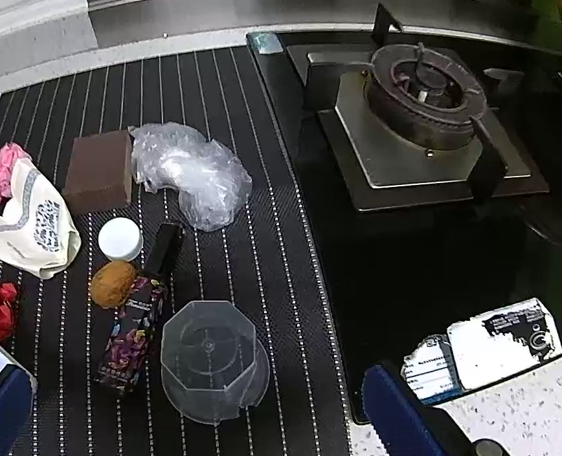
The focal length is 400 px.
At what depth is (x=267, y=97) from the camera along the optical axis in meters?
0.375

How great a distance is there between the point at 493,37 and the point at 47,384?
700 mm

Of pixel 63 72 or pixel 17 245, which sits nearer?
pixel 17 245

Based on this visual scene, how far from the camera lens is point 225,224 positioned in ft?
0.905

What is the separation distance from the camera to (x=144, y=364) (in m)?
0.227

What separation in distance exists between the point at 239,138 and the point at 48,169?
175 millimetres

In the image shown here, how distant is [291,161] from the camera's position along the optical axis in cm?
32.8

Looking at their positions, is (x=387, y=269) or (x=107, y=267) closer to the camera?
(x=107, y=267)

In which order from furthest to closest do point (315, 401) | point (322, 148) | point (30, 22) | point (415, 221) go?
point (30, 22) → point (322, 148) → point (415, 221) → point (315, 401)

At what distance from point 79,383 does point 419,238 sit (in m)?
0.263

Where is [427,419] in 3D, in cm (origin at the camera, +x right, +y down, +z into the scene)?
(3.6, 4.3, 8.1)

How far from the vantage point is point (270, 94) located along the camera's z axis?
0.373 m

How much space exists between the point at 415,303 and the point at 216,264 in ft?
0.469

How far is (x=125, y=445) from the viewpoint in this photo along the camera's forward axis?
0.203m

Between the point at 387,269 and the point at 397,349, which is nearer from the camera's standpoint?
the point at 397,349

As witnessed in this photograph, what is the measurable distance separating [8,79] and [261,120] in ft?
1.095

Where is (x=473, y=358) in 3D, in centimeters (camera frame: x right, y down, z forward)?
(13.8, 8.5, 24.5)

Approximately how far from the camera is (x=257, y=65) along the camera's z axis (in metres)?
0.403

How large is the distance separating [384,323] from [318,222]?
0.088 meters

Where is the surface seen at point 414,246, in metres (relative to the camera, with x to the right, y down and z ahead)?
(0.101, 0.012, 0.290)

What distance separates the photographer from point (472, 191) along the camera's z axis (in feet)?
1.024

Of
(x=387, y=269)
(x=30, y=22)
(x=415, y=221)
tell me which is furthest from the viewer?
(x=30, y=22)

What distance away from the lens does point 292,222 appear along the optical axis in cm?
29.8
